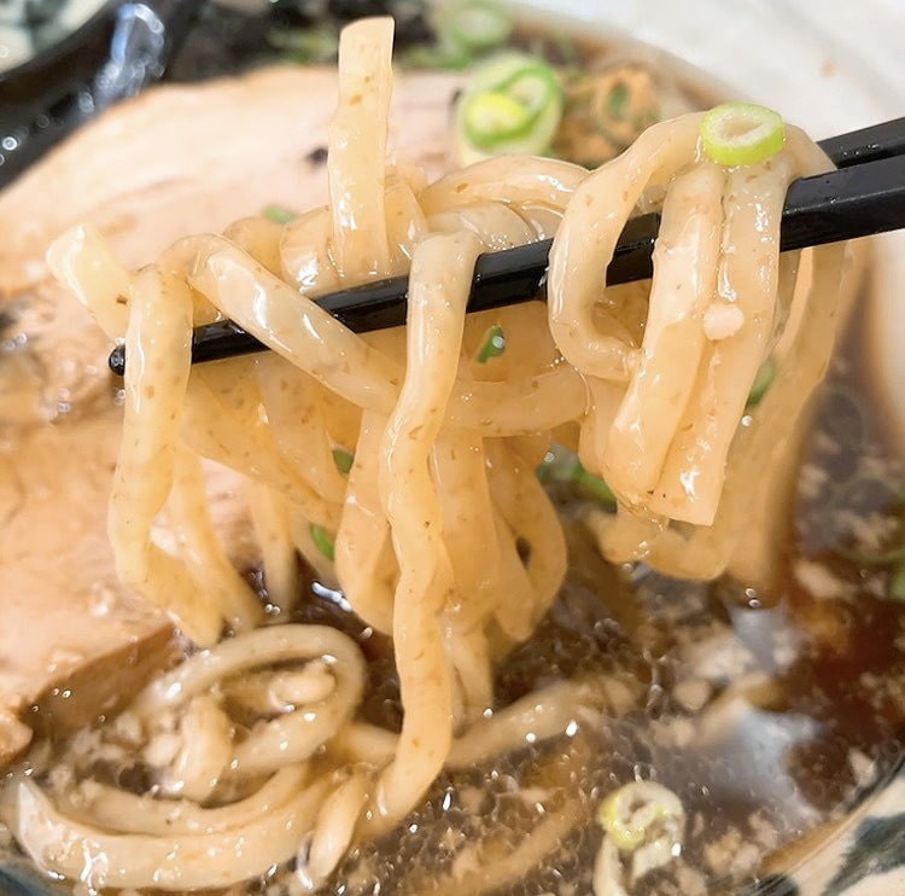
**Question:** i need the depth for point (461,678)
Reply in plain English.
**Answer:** In this image, the depth of point (461,678) is roughly 16.4 cm.

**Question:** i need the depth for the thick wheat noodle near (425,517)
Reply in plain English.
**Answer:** In this image, the depth of the thick wheat noodle near (425,517) is roughly 13.9 cm.

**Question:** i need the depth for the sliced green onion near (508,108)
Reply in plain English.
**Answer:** In this image, the depth of the sliced green onion near (508,108) is roughly 21.5 cm.

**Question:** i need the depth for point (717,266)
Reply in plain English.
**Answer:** In this image, the depth of point (717,266) is roughly 12.9 cm.

